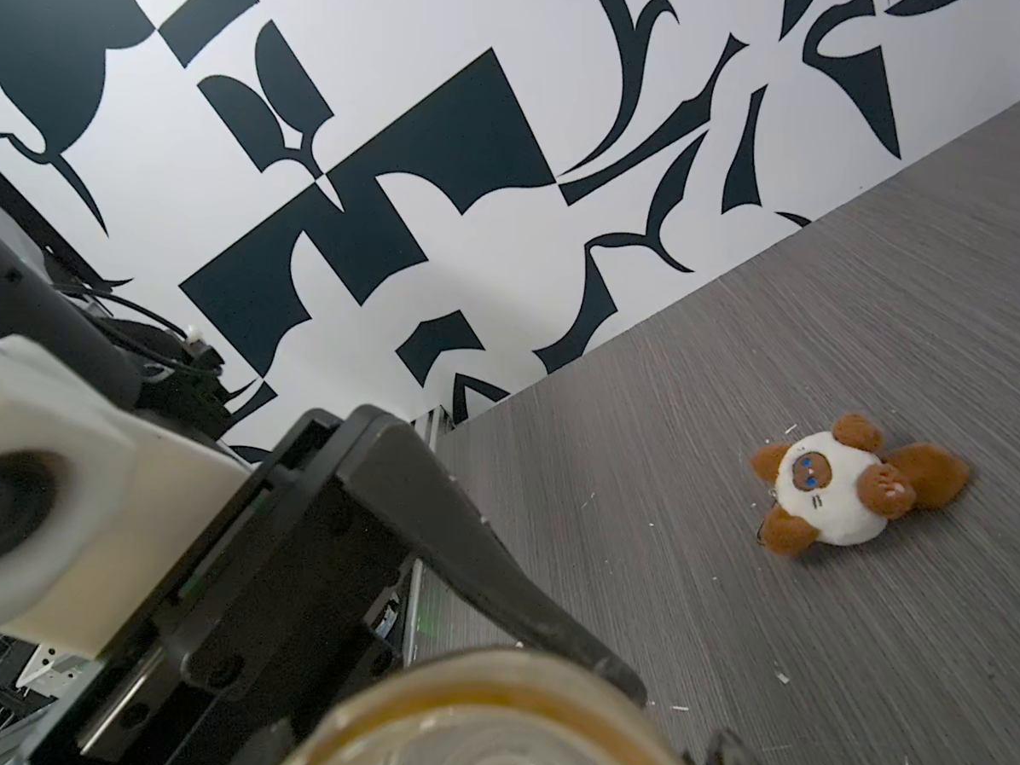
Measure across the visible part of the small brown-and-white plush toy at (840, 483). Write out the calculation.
True span ~ 10.1 cm
Opposite edges: (769, 512), (938, 446)
Span in the image = sqrt((938 - 769)**2 + (512 - 446)**2) = 181 px
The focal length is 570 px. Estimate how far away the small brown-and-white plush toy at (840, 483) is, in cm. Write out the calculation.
Distance from the camera = focal length * true span / span in the image = 570 * 10.1 / 181 = 31.8 cm
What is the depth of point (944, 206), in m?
0.50
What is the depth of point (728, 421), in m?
0.46
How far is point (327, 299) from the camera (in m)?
0.69
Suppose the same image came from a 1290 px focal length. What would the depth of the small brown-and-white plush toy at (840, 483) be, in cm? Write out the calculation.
Distance from the camera = focal length * true span / span in the image = 1290 * 10.1 / 181 = 72.0 cm
